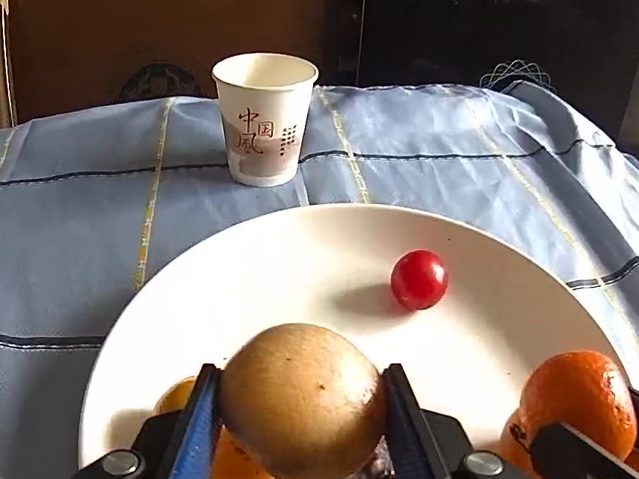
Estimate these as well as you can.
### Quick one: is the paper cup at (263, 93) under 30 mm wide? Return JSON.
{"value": false}

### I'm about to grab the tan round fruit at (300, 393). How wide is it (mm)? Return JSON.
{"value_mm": 43}

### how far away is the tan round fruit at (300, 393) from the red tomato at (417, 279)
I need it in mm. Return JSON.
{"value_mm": 146}

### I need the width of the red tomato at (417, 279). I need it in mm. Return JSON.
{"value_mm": 31}

